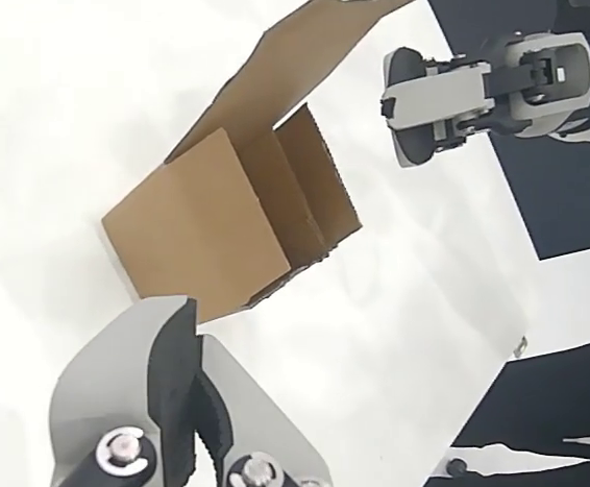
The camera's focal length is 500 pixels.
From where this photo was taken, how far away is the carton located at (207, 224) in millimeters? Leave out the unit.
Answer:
236
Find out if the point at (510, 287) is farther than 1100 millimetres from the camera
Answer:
no
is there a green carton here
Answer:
no
